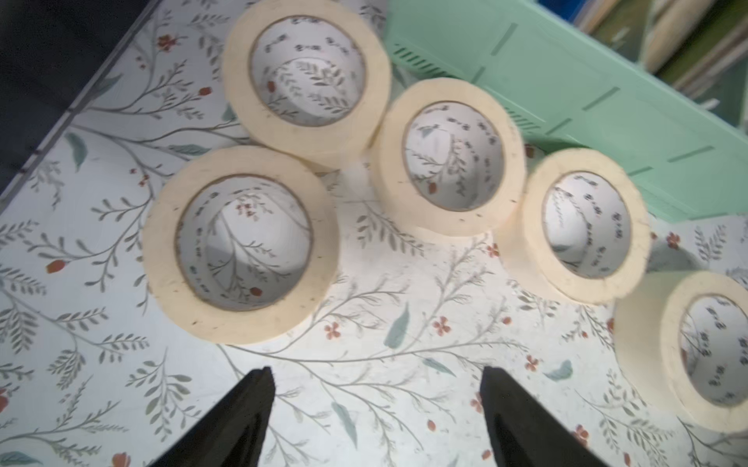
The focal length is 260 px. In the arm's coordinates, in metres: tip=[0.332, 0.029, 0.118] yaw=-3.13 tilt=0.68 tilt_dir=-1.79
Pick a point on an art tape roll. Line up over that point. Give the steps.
Art tape roll: at (242, 239)
Spot straight below the gripper: (349, 331)
Offset right in the image ≈ -0.080 m
Offset up in the image ≈ 0.065 m
Image right, in the arm's axes = (cos(yaw), sin(yaw)) = (cos(-3.13), sin(-3.13)) = (-1.000, -0.012)
Image up, in the arm's axes = (-sin(yaw), cos(yaw)) = (0.012, -1.000)
Move = offset right × image right + offset up × image up = -0.080 × (-1.000, -0.012) + 0.065 × (0.012, -1.000) = (0.081, -0.064) m
New position = tip + move = (0.332, 0.029) + (0.081, -0.064) = (0.413, -0.035) m
Length of the move = √(0.081² + (-0.064)²) = 0.103 m
Already lined up (within 0.02 m)? 0.103 ≥ 0.02, so no
